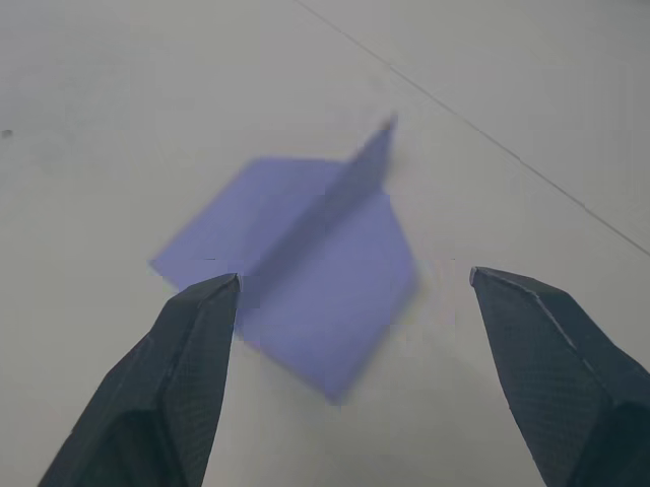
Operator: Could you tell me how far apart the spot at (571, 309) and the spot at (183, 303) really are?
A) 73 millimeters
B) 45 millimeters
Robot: A
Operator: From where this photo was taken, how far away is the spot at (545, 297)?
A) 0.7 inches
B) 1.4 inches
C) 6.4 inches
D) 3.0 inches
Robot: D
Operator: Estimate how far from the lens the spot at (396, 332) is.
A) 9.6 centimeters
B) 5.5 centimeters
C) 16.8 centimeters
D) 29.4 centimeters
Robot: C
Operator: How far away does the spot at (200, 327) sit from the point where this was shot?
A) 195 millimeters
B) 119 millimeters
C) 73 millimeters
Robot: C
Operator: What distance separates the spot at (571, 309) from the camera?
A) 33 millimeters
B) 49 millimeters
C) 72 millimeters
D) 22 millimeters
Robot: C
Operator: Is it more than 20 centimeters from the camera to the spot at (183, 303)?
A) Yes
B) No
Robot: B
